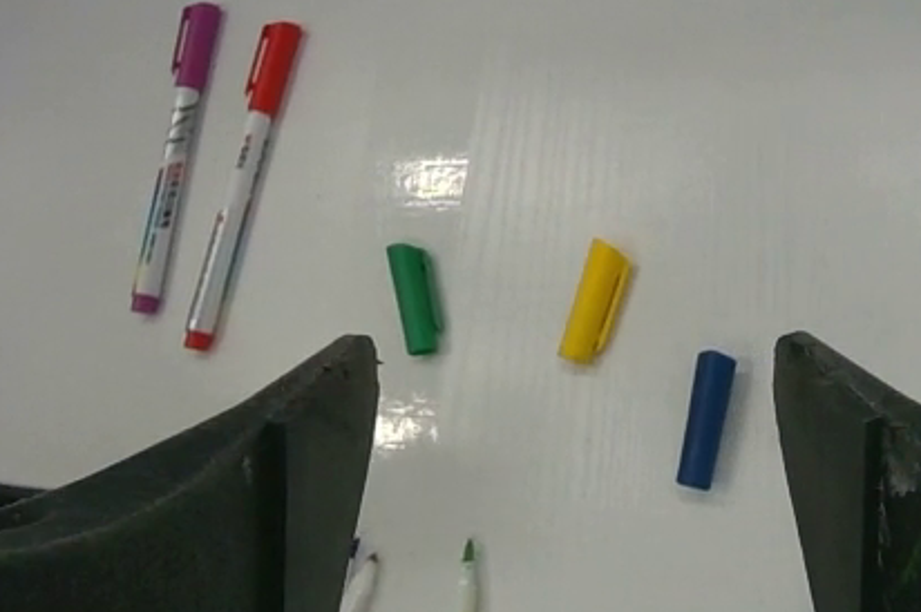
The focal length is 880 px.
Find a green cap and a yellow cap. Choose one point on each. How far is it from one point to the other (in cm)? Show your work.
Green cap: pixel (410, 264), depth ≈ 31.9 cm
Yellow cap: pixel (606, 269), depth ≈ 29.2 cm
Gap across the image ≈ 7.0 cm
Depth gap = 31.9 − 29.2 = 2.7 cm
Straight-line distance = √(gap across the image² + depth gap²) = √(7.0² + 2.7²) = 7.5 cm
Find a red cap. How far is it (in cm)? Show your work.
Position in the image: (280, 41)
Edge pixels: (258, 110), (285, 23)
Span in the image = √((285 − 258)² + (110 − 23)²) = 91 px
Physical span ≈ 3.9 cm
Distance from the camera = focal length × physical span ÷ span in the image = 880 × 3.9 ÷ 91 = 37.7 cm
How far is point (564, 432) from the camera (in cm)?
29.3
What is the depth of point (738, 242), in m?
0.287
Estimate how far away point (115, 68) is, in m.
0.412
